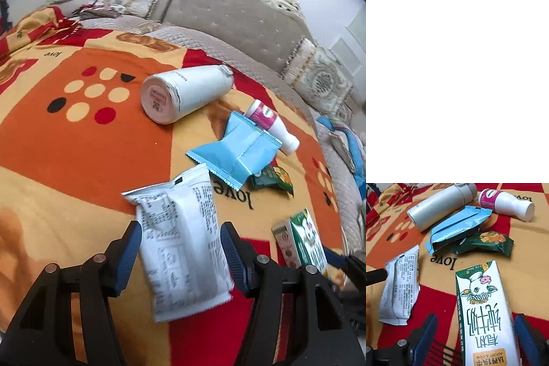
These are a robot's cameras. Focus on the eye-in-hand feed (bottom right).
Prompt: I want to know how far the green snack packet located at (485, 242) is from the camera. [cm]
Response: About 17.7 cm.

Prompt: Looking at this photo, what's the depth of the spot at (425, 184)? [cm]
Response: About 116.6 cm.

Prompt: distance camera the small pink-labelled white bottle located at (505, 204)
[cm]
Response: About 19.9 cm.

